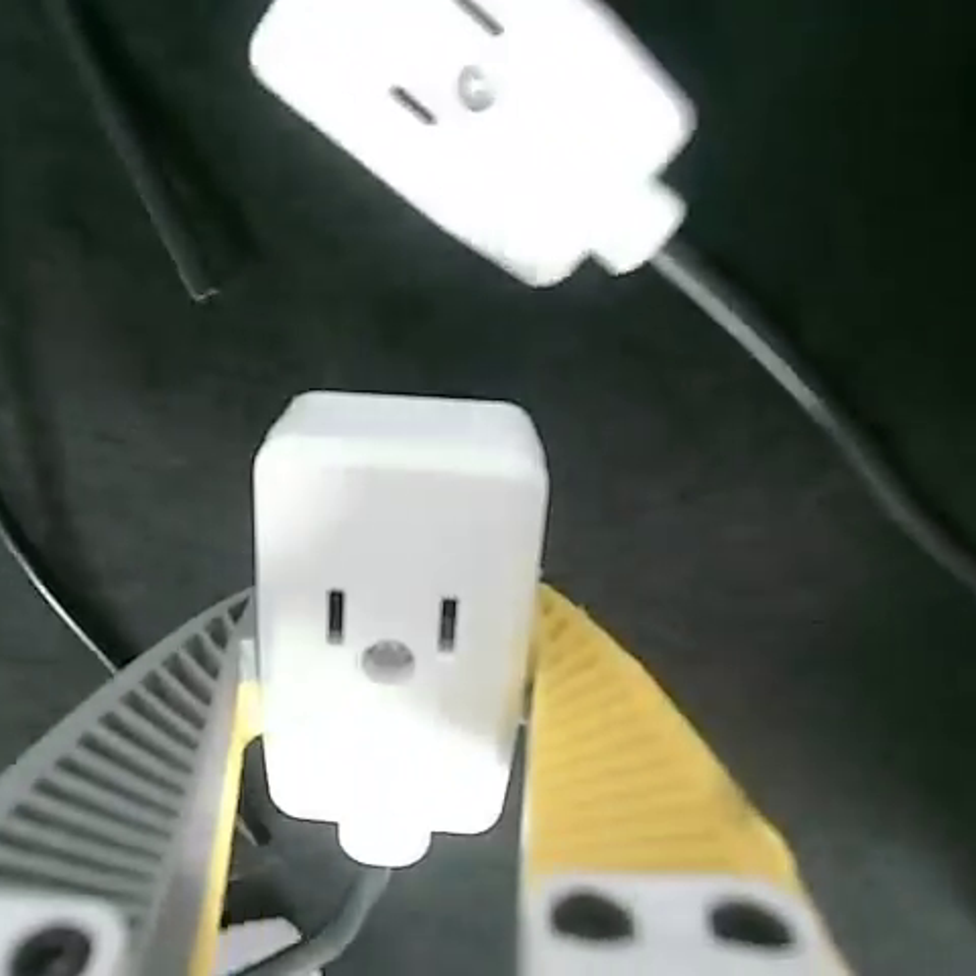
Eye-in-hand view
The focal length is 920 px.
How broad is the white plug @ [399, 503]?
3.4 centimeters

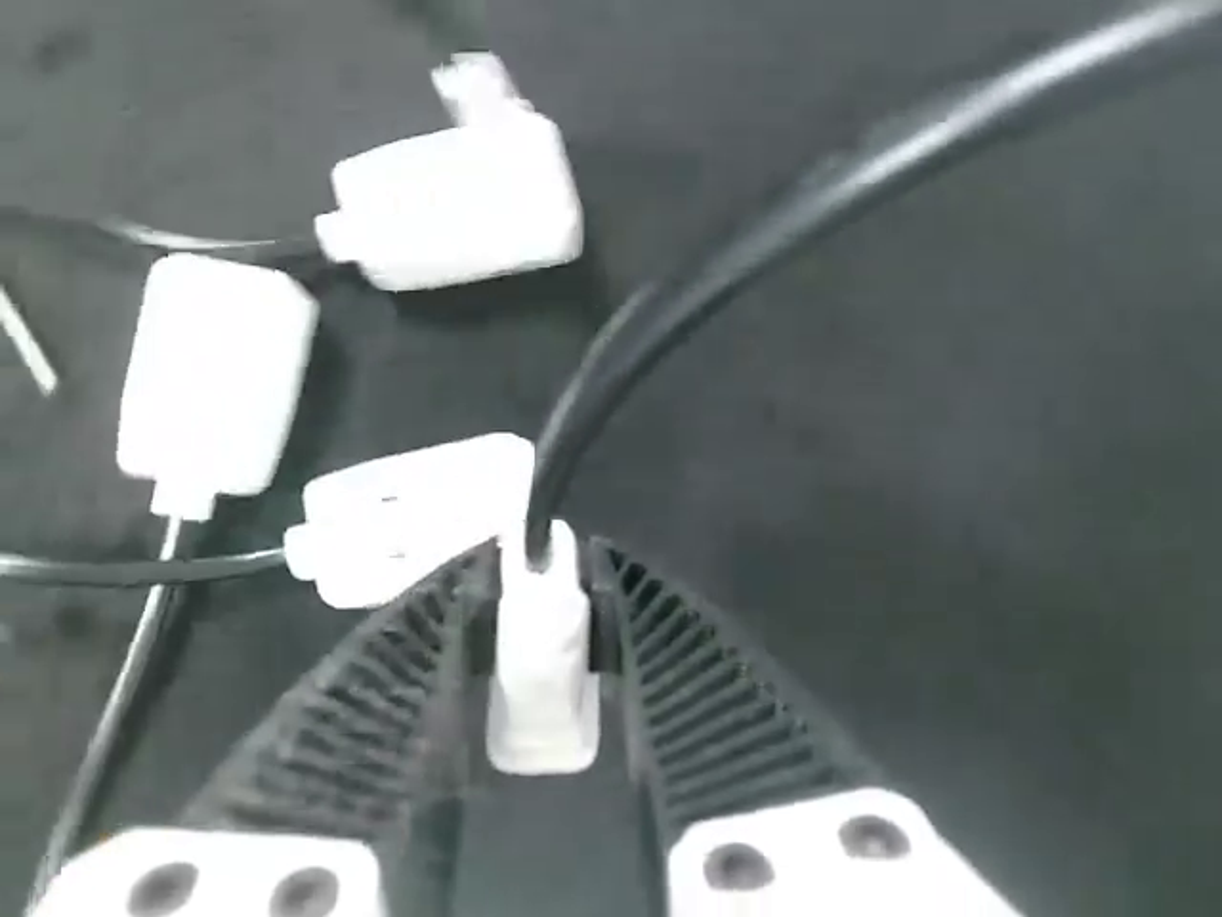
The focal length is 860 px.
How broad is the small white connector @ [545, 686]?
1.3 centimeters

